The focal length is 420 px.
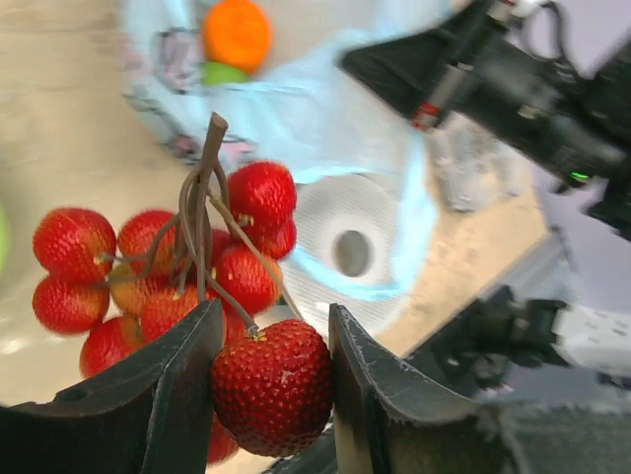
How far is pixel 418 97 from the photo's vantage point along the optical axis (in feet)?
1.04

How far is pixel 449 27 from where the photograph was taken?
30.0 cm

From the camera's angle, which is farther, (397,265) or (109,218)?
(397,265)

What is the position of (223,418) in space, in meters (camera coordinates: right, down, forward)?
(-0.025, 0.049, 0.114)

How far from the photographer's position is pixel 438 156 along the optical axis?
26.28 inches

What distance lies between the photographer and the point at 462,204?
2.214ft

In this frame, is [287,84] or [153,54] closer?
[153,54]

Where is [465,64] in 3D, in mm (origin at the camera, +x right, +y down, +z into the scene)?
(100, -116, 291)

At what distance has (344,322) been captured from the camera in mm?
119

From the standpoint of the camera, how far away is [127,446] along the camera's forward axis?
0.06 m

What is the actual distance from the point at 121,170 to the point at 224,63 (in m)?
0.16

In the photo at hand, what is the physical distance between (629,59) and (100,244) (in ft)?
0.97

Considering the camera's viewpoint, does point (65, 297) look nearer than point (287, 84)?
Yes

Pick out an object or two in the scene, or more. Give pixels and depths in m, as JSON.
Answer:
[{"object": "orange fruit", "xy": [237, 34], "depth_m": 0.445}]

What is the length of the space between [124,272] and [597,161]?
0.30m

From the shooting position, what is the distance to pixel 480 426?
0.121 feet

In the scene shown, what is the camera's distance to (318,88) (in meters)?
0.37

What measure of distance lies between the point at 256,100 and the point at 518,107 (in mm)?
200
